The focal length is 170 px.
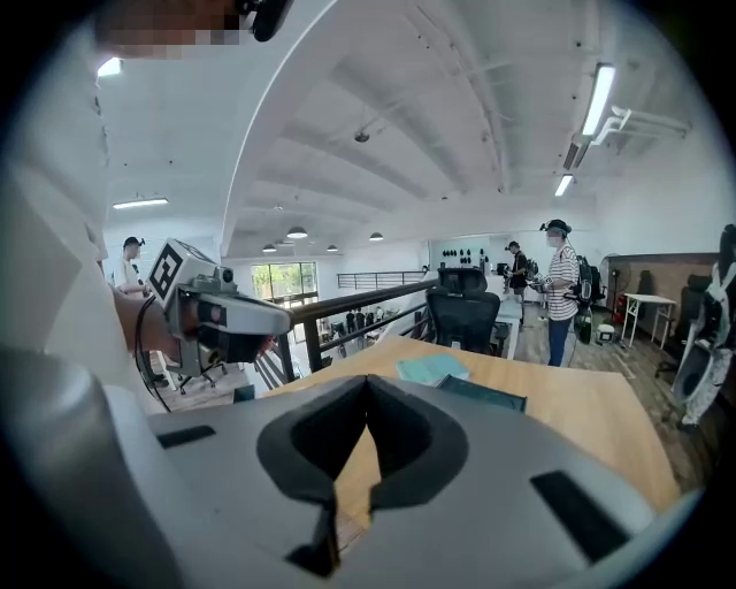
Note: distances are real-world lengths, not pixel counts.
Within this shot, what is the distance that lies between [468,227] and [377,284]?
12.332 feet

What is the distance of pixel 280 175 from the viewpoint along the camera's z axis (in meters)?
3.44

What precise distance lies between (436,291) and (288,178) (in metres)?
4.45

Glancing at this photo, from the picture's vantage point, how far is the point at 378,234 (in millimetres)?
6031

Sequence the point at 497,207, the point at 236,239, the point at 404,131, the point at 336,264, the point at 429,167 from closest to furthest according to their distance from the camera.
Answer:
1. the point at 404,131
2. the point at 429,167
3. the point at 497,207
4. the point at 236,239
5. the point at 336,264

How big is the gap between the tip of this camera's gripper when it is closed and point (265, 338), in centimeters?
15.1

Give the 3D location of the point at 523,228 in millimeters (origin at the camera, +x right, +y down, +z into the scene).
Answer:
(4601, -1822, 3900)

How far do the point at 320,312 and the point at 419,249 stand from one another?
18.728 ft

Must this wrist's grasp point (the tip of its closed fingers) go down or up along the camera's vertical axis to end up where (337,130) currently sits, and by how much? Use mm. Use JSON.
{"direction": "up", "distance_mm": 2892}

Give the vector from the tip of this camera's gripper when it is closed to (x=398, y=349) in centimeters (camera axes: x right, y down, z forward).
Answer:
(17.0, 25.5, 76.4)

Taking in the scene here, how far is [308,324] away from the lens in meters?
0.81

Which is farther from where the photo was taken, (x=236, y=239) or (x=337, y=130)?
(x=236, y=239)

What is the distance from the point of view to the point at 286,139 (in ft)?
7.75

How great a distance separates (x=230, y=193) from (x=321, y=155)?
236.1 cm

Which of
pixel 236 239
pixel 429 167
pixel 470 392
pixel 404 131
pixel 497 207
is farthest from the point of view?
pixel 236 239

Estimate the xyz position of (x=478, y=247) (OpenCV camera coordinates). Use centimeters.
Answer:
(391.1, -148.5, 537.0)

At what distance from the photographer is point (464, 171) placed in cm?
359.8

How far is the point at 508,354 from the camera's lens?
3.920ft

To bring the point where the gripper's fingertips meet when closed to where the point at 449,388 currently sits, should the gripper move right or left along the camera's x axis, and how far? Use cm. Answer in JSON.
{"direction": "right", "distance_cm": 24.4}

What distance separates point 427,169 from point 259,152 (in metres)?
4.13

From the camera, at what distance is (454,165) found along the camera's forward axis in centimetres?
335.7

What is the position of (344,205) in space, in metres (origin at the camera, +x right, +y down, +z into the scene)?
(-0.753, -2.793, 5.332)

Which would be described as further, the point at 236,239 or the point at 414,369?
the point at 236,239

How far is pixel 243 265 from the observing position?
5.55 meters

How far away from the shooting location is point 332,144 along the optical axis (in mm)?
2785

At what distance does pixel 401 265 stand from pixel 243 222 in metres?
5.78

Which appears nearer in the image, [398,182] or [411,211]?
[398,182]
